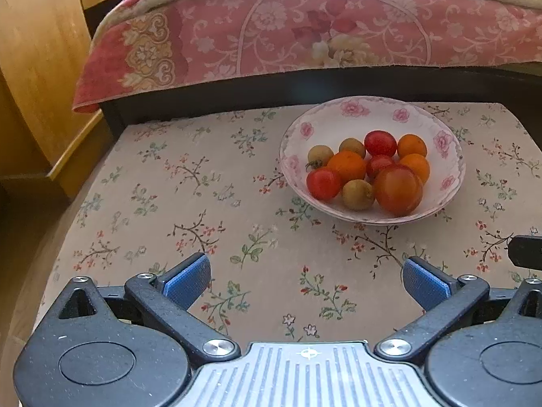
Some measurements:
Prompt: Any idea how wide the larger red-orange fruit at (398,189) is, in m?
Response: My estimate is 0.042 metres.

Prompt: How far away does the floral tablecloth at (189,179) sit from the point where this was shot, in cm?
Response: It's roughly 31.2 centimetres from the lens.

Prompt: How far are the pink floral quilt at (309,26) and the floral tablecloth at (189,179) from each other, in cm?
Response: It comes to 23.1 centimetres.

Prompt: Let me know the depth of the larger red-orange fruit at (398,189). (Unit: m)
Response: Around 0.232 metres.

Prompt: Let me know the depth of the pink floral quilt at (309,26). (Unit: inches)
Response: It's about 13.0 inches away.

